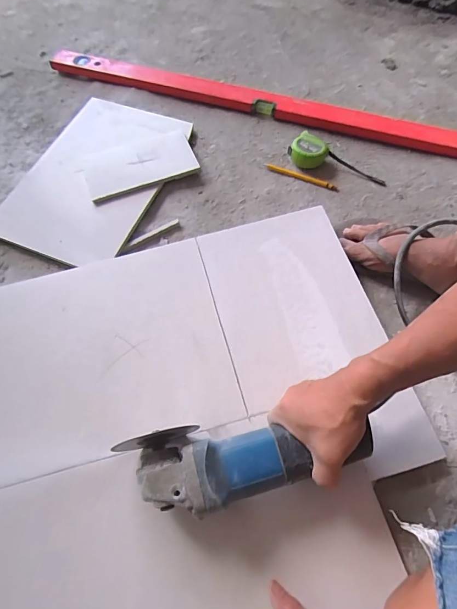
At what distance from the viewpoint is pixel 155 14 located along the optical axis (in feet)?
2.875

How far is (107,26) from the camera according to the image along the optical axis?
0.846m

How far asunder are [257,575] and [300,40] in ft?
3.323

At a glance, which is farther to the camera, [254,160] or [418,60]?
[418,60]

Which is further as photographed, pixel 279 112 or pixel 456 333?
pixel 279 112

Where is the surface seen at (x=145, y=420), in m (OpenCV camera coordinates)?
(-0.108, 0.151, 0.473)

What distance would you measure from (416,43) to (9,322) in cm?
101.8

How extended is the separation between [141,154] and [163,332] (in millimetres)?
362

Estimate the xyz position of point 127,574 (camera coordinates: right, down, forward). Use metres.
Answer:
(-0.116, 0.307, 0.417)

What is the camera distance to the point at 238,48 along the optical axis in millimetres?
805

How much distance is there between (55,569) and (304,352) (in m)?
0.390

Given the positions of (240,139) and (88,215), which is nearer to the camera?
(88,215)

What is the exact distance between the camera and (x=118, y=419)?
0.475 m

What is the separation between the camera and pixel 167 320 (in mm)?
517

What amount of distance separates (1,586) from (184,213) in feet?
1.841

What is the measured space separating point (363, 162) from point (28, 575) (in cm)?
79.4

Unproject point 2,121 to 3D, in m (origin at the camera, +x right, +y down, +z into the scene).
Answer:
(-0.467, -0.378, 0.730)

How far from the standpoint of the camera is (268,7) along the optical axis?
0.881 m

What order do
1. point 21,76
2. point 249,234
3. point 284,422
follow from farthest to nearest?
1. point 21,76
2. point 249,234
3. point 284,422

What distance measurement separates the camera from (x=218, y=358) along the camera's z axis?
1.626 ft

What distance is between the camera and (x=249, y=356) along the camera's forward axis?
0.496 metres

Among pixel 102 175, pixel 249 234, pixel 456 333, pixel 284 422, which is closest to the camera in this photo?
pixel 456 333

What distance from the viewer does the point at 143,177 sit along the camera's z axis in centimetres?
64.7
